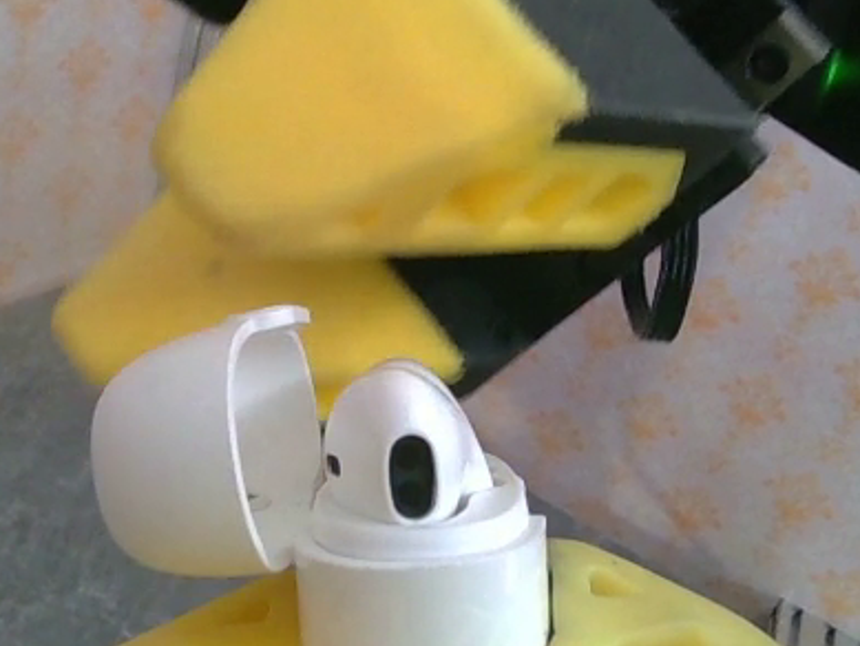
[request] The lid would end up on which side, left or right, if the picture were turned through 360°?
1) right
2) left
[reply] 2
[request] If the arm picks up objects in order from the left of the image to the right, which does it grab first, the earbud at x=405, y=456 or the lid?
1) the earbud
2) the lid
[reply] 2
